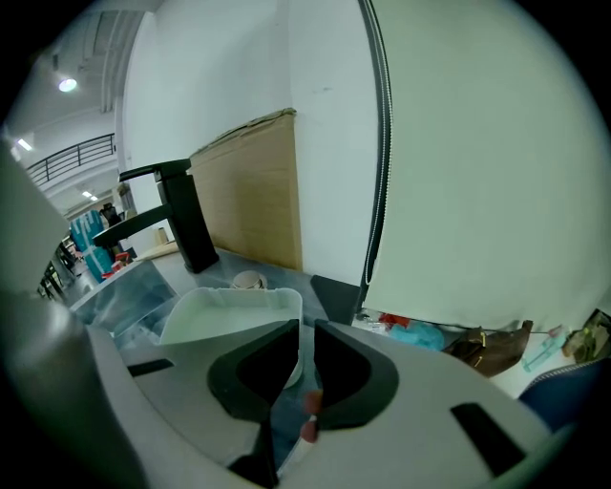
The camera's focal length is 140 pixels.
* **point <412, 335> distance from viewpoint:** 14.5 in
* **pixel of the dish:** <229, 321>
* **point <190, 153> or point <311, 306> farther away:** Point <190, 153>
